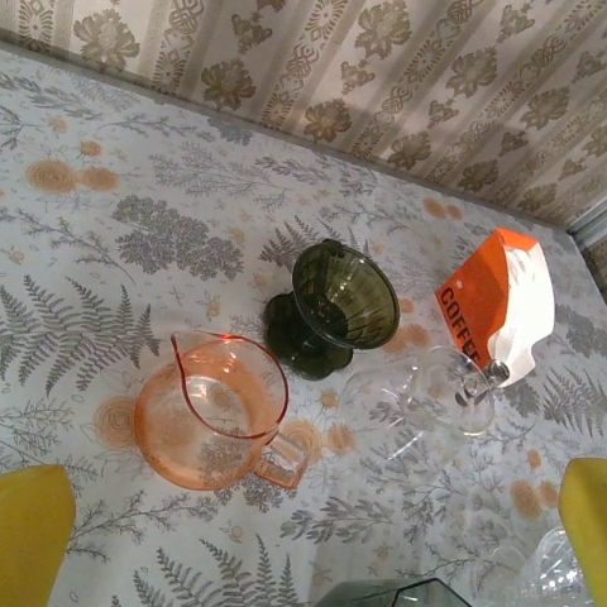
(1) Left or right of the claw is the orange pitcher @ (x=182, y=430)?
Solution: left
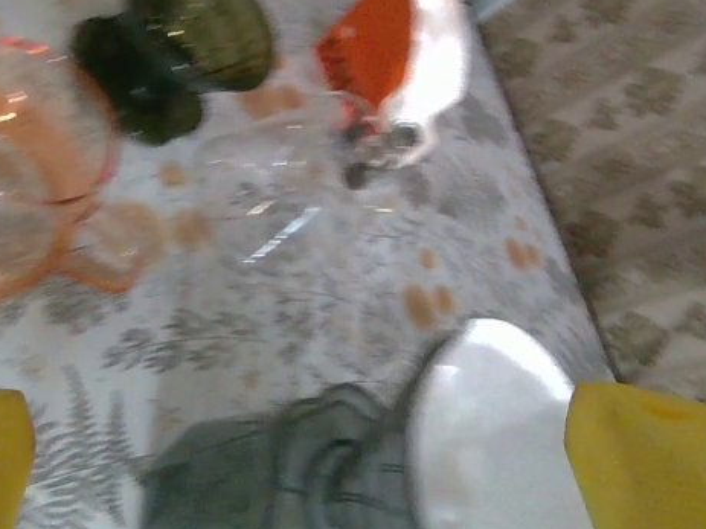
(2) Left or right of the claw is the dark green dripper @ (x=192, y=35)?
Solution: left
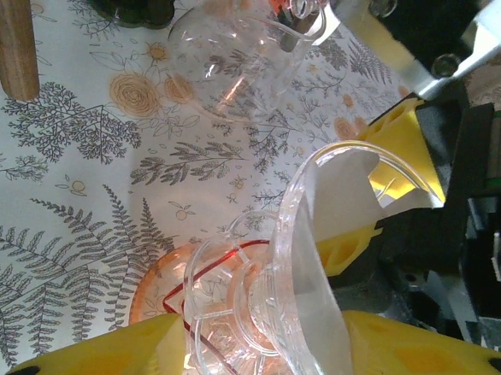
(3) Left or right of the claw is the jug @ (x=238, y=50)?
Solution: left
